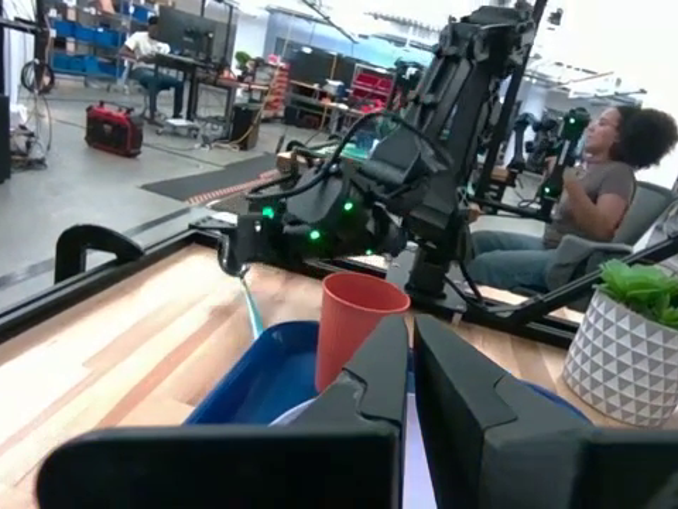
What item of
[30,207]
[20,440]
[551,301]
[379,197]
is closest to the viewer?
[20,440]

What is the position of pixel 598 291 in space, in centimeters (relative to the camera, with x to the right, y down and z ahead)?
(30.8, 4.5, 51.7)

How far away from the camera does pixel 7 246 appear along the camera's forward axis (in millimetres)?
2387

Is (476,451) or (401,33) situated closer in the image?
(476,451)

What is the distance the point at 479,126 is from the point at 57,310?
0.490 meters

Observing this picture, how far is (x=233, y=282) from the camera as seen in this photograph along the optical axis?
2.012ft

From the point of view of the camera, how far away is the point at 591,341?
1.661 ft

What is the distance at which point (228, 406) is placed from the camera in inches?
15.12

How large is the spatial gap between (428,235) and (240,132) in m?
5.120

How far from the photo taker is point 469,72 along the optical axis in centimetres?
51.5

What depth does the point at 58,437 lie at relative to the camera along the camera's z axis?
1.085 feet

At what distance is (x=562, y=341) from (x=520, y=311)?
0.240 feet

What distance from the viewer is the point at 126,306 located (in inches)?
19.89

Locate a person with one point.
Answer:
[609, 163]

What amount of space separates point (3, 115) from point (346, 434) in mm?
3758

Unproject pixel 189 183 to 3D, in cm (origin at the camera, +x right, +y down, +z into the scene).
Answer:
(-125.5, -60.5, 400.9)

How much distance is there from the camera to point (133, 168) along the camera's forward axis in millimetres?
4038

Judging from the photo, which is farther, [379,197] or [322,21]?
[322,21]
